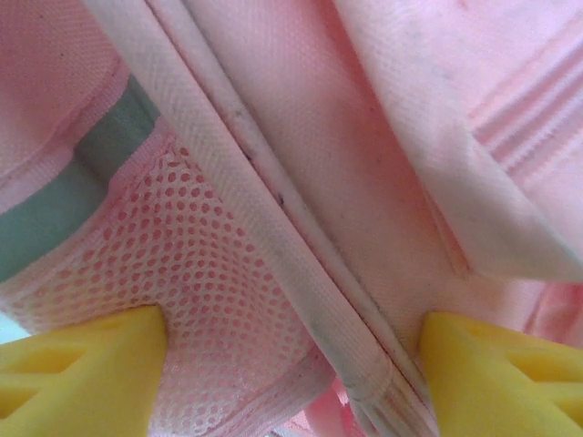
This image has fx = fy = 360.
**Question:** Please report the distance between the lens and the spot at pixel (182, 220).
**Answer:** 85 mm

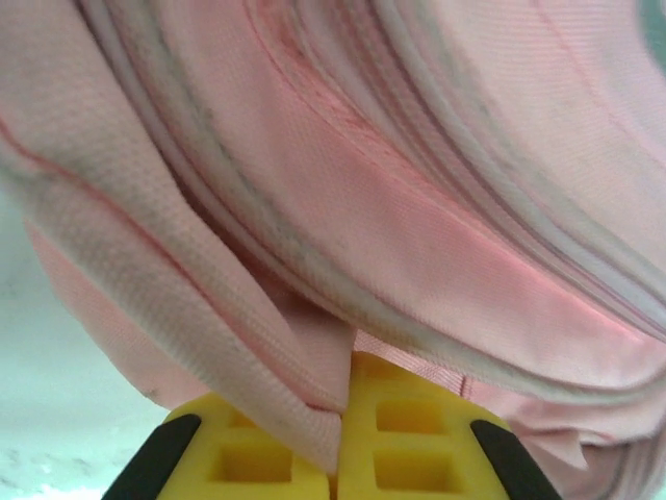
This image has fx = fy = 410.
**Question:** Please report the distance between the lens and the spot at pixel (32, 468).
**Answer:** 123 mm

